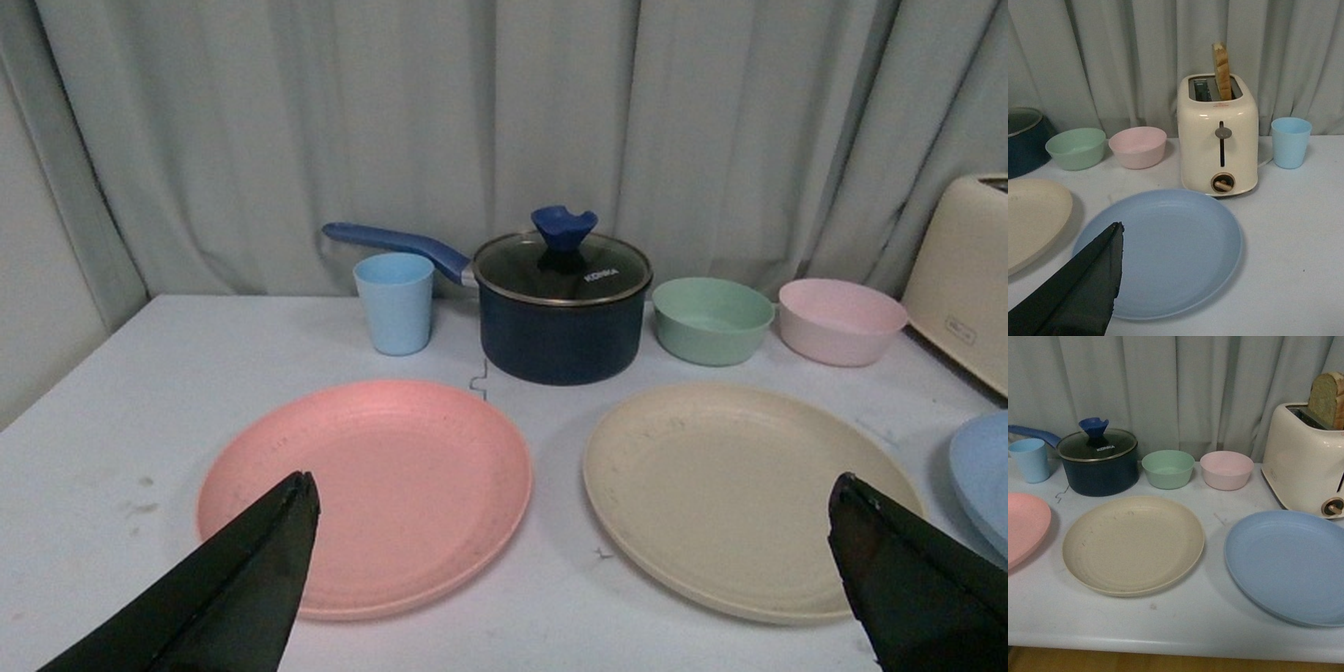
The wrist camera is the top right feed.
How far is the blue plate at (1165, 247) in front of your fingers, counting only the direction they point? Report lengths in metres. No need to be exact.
0.23
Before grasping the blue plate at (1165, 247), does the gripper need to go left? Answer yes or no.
Yes
